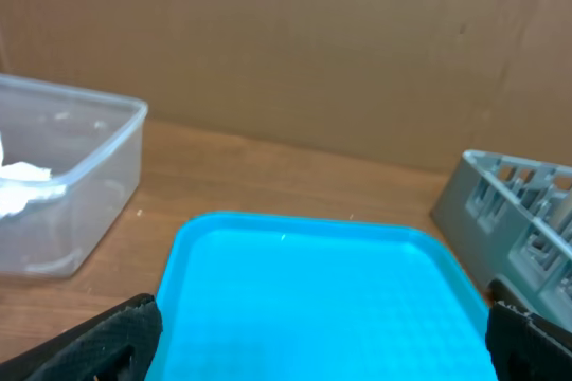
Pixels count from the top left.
range to the tub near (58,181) from gripper tips:
22.6 centimeters
left or right from the gripper to the teal tray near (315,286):
left
fingertips to the teal tray along approach axis:
18.5 centimeters
